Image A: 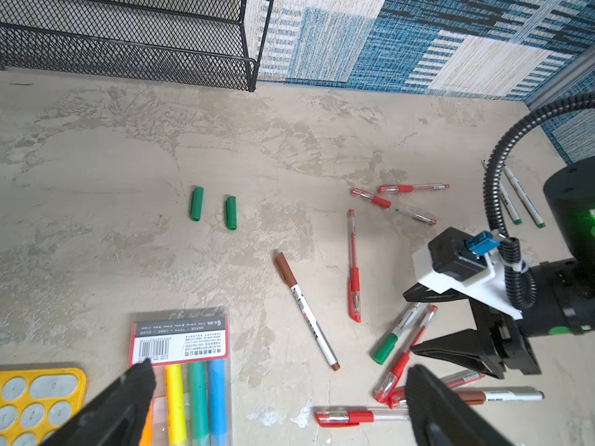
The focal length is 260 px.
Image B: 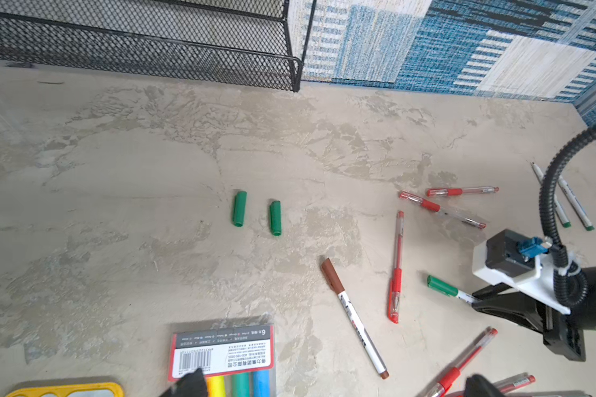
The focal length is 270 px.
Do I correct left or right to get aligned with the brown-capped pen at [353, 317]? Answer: right
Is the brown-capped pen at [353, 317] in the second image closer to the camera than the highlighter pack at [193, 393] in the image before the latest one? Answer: no
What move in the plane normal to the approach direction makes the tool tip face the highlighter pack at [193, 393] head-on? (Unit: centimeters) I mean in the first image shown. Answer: left: 8.2 cm and down: 15.2 cm
